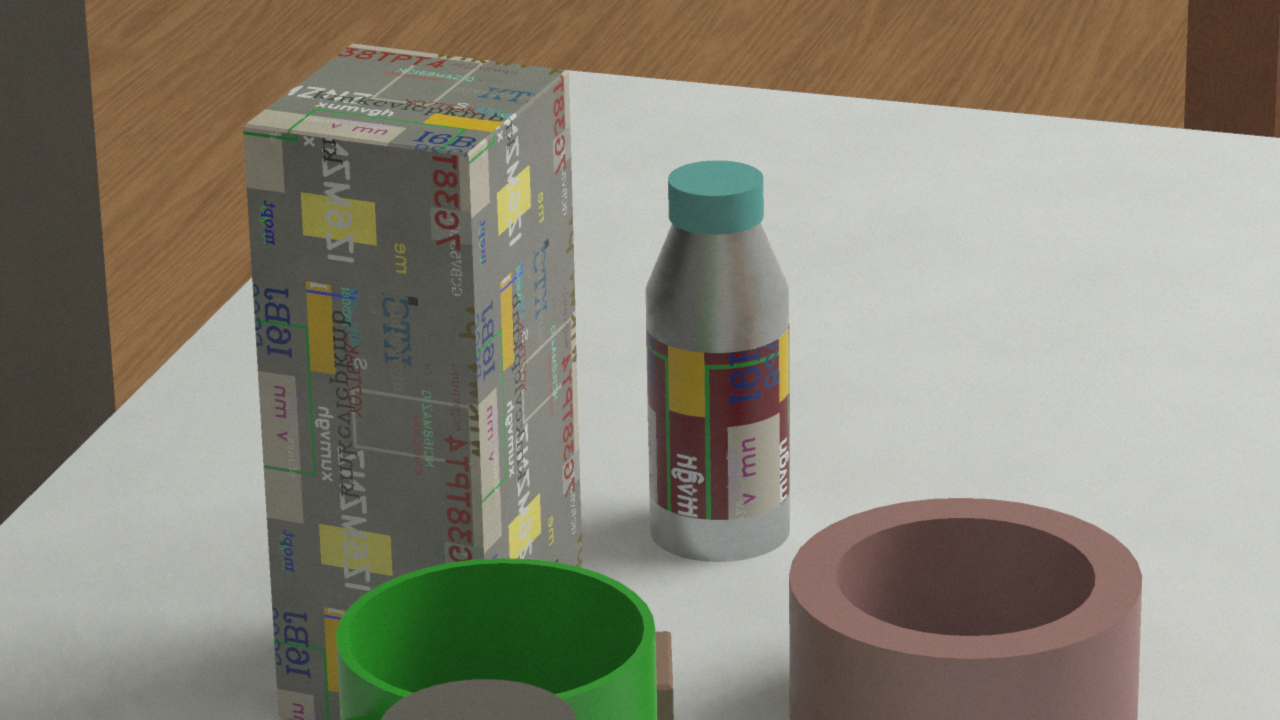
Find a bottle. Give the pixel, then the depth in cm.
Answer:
(718,371), 135.2 cm

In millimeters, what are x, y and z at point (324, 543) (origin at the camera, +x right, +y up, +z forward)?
(-92, -54, 1259)

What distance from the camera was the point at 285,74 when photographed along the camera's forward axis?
14.426 ft

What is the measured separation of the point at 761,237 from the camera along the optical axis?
1352 mm

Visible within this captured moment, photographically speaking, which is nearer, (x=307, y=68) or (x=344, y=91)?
(x=344, y=91)

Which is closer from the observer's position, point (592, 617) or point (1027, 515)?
point (592, 617)

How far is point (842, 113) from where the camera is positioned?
174.2 cm

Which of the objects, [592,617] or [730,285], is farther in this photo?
[730,285]

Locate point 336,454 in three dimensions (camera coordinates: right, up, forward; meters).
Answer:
(-0.088, -0.027, 1.245)

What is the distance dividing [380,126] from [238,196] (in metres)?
2.905

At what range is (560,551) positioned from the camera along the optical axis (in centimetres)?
129.5

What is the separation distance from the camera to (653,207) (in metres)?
1.654

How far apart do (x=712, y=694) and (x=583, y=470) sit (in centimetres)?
16.3

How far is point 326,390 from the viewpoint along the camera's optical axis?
48.71 inches

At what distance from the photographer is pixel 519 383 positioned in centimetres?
124.6

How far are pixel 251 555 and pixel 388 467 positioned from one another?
16.3 centimetres

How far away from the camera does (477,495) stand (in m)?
1.232

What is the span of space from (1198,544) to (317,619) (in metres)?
0.298
